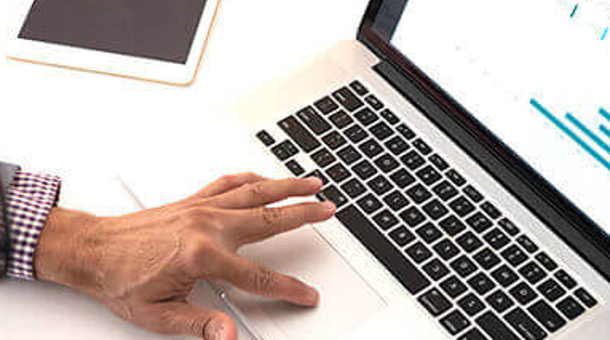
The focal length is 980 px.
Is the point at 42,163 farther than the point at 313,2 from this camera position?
No

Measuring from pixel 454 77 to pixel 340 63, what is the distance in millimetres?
135

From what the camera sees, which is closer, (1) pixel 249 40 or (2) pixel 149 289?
(2) pixel 149 289

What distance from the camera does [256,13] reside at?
1.19 m

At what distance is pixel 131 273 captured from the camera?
875 mm

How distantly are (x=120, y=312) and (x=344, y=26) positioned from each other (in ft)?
1.51

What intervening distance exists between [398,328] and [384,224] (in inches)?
4.6

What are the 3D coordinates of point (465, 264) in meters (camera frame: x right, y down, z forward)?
(0.15, 0.09, 0.94)

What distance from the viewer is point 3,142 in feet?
3.37

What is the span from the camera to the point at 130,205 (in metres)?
1.00

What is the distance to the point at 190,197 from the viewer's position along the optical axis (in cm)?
95

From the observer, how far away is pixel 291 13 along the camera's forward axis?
1.19 m

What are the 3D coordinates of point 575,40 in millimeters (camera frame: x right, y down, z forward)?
(242, -115, 931)

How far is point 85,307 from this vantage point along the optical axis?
0.91m

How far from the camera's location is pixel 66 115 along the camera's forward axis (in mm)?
1063

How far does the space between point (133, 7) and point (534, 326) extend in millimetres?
583

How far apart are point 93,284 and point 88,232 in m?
0.05

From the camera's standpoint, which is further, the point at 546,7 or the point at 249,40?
the point at 249,40

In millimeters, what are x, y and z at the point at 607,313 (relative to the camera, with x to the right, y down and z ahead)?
(274, 132, 921)

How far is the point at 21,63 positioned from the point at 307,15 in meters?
0.34

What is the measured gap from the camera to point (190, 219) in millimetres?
900
